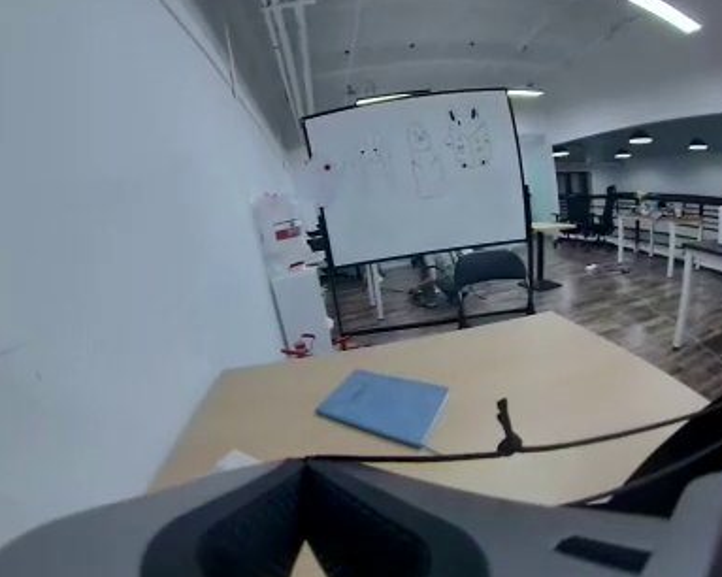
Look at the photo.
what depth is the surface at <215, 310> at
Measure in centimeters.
It's about 81.5 centimeters away.
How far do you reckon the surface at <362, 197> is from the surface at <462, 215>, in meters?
It comes to 0.575 meters.
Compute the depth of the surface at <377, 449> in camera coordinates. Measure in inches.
It's 15.9 inches away.
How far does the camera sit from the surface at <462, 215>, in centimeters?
It's 164.1 centimeters away.
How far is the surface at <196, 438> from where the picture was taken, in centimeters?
44.7 centimeters.
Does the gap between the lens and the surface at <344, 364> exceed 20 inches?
yes
